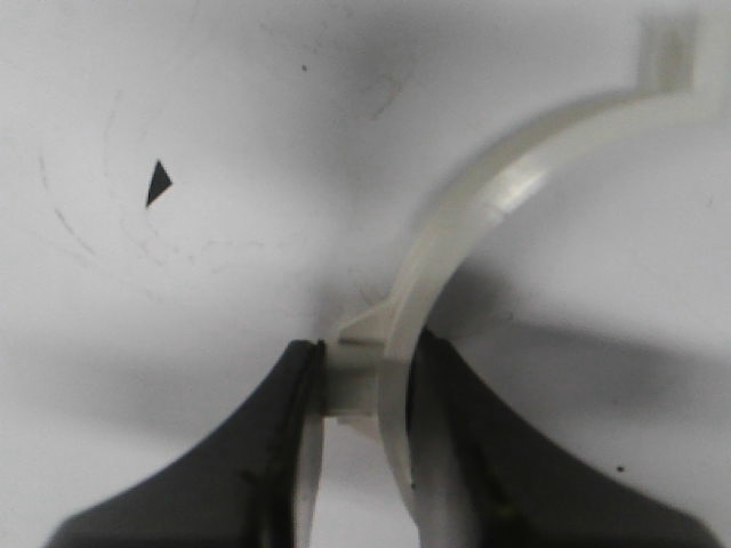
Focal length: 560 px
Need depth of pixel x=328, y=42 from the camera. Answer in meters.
0.118 meters, roughly.
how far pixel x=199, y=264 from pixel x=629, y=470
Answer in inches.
It's about 4.6 inches.
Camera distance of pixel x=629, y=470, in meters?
0.142 meters from the camera.
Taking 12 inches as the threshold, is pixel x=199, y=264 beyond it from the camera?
No.
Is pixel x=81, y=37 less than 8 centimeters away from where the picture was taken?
No.
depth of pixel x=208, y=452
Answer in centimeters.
Roughly 7.6 centimeters.
